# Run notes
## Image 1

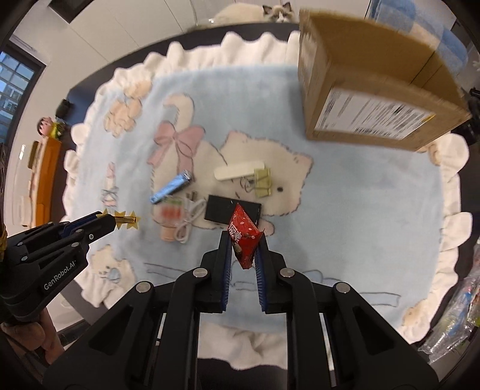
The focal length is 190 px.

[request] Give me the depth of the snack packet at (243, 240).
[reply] Roughly 10.8 centimeters from the viewpoint.
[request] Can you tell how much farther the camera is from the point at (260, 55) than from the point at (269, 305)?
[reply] 19.0 centimeters behind.
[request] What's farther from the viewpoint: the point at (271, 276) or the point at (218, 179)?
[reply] The point at (218, 179), by depth.
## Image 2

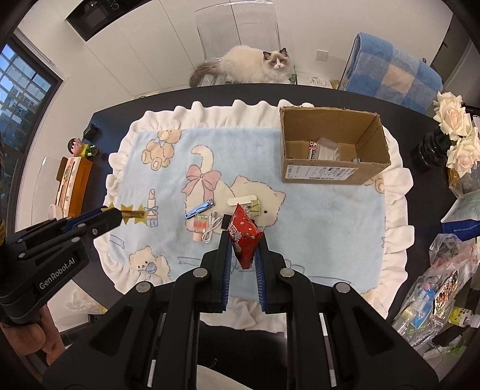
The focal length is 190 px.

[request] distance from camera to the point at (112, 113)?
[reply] 61.2 centimeters from the camera.
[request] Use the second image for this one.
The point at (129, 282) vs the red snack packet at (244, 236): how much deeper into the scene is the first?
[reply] By about 28.8 centimeters.
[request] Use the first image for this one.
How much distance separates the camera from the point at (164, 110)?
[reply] That's 27.4 centimeters.
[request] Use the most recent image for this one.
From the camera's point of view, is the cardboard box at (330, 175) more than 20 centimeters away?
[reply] Yes
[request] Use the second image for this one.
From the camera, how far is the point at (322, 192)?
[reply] 37.5 centimeters.
